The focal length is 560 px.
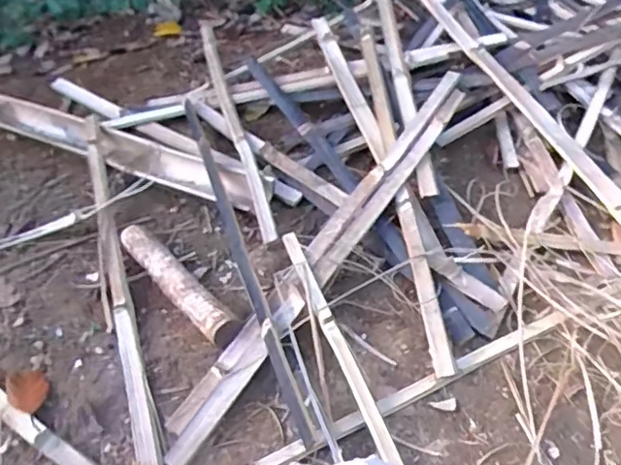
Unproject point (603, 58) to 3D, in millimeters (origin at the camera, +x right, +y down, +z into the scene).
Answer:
(626, -373, 1200)

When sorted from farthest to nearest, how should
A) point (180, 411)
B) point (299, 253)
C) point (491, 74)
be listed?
point (491, 74)
point (299, 253)
point (180, 411)

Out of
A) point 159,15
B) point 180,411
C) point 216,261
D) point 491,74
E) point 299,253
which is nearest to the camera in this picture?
point 180,411

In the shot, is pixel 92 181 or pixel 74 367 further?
pixel 92 181

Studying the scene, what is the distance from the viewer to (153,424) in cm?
84.4

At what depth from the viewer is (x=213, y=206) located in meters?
1.147

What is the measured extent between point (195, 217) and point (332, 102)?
0.434 meters

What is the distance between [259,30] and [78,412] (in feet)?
4.650

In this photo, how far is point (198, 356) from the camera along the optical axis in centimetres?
92.5

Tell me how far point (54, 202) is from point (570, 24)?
3.978ft

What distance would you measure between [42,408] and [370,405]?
502mm

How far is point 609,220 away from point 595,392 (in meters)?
0.356

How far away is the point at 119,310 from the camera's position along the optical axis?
37.94 inches

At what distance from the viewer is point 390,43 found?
1376 millimetres

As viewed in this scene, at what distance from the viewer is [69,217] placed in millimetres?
1154

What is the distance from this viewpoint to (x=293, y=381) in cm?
86.3

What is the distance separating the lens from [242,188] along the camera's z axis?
115.3 centimetres

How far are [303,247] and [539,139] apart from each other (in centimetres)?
56.0

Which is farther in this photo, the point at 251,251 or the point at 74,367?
the point at 251,251

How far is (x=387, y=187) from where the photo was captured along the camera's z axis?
3.382 ft

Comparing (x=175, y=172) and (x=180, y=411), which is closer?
(x=180, y=411)

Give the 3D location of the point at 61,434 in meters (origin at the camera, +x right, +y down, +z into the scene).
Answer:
(-0.377, 0.306, 0.849)

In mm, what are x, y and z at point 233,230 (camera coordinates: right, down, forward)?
(-154, -5, 1118)
